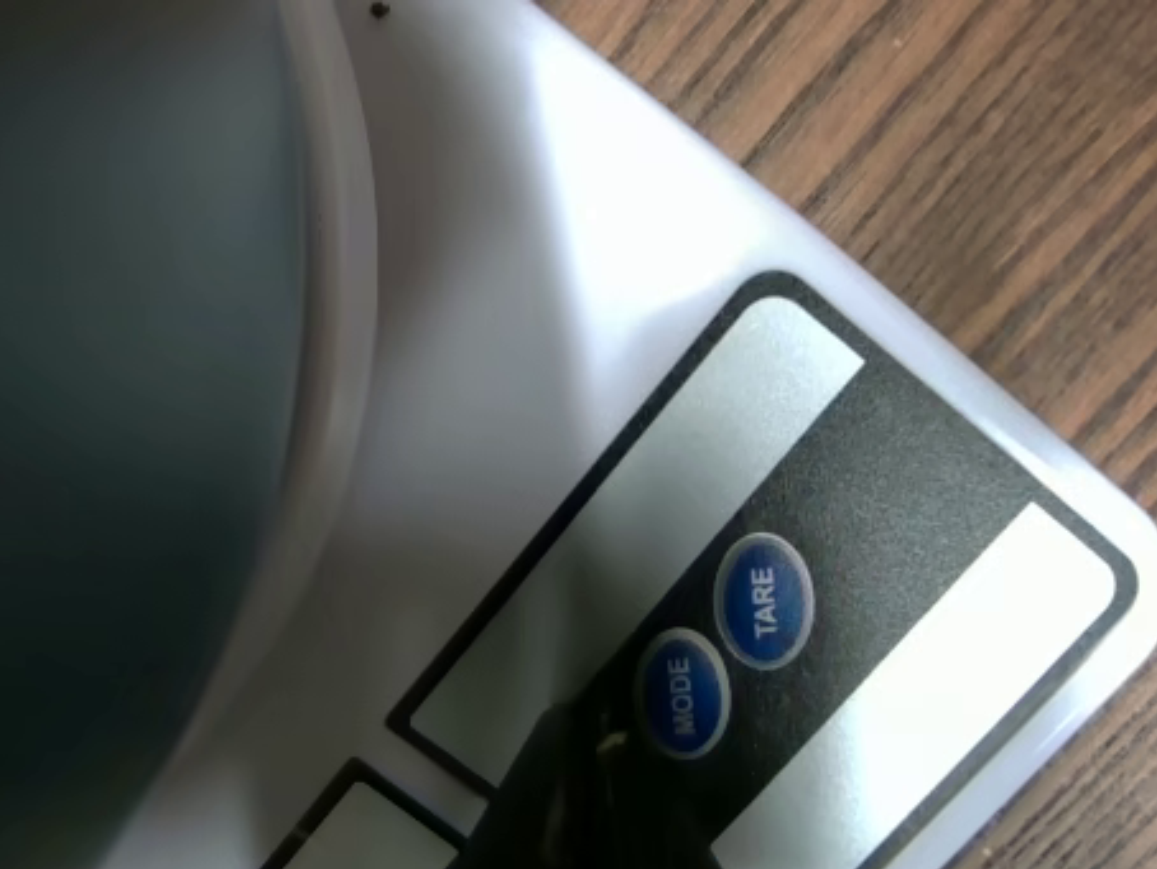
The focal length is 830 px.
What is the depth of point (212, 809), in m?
0.099
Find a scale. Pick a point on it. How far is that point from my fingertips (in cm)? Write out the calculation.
Where the fingertips would meet: at (590, 753), depth ≈ 9.5 cm
Scale: at (679, 513), depth ≈ 9.1 cm
Forward = object depth - fingertip depth = 9.1 - 9.5 = -0.4 cm
Right of the fingertips ≈ 1.0 cm
Down from the fingertips ≈ -2.8 cm
Distance = √(forward² + right² + down²) = √((-0.4)² + 1.0² + (-2.8)²) = 3.0 cm
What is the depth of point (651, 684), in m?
0.094
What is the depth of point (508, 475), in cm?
9.2
